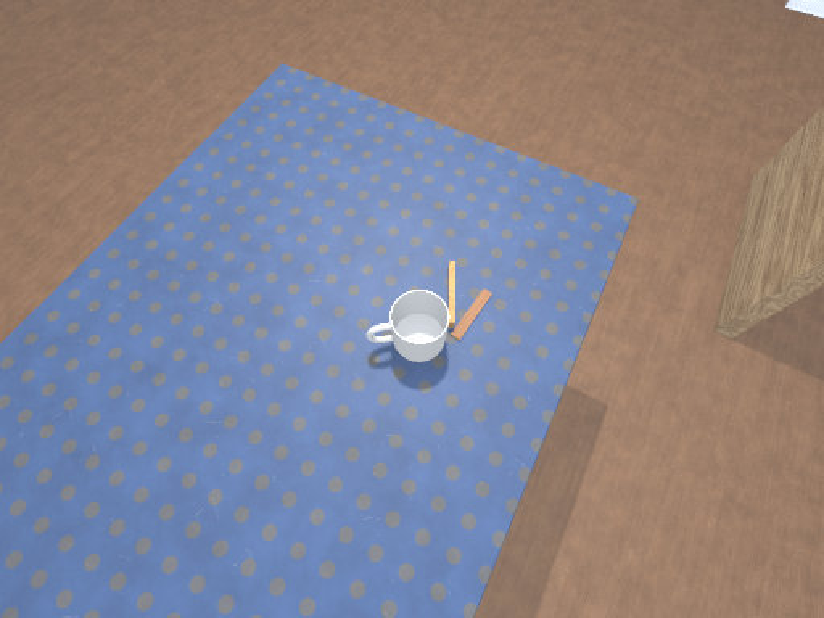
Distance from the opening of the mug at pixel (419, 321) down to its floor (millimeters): 77
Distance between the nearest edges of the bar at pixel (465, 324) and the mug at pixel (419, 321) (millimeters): 9
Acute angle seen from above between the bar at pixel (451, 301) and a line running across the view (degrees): 87
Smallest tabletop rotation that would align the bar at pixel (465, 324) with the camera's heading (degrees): 35
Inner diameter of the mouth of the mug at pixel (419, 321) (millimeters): 83
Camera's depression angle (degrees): 64
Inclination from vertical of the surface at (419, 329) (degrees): 90
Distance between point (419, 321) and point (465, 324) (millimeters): 76
